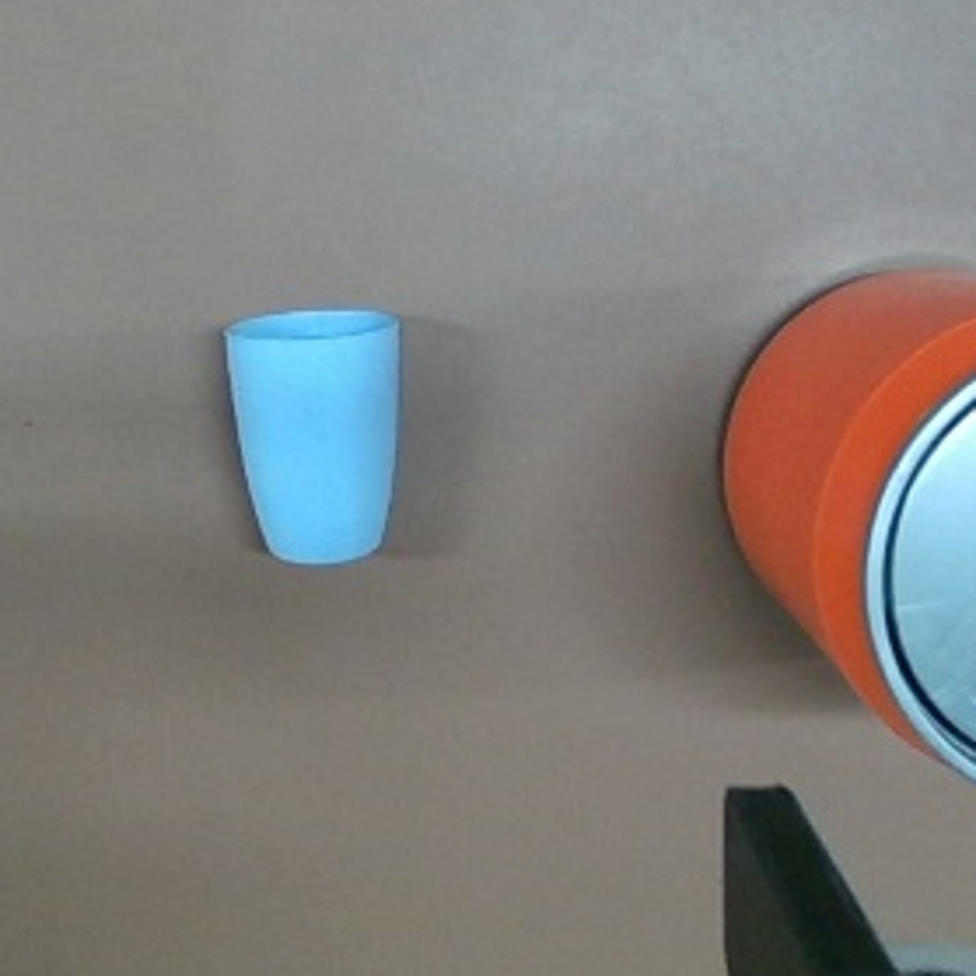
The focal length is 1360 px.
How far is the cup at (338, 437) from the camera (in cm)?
62.3
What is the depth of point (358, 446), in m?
0.604
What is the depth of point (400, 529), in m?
0.663
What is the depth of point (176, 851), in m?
0.686
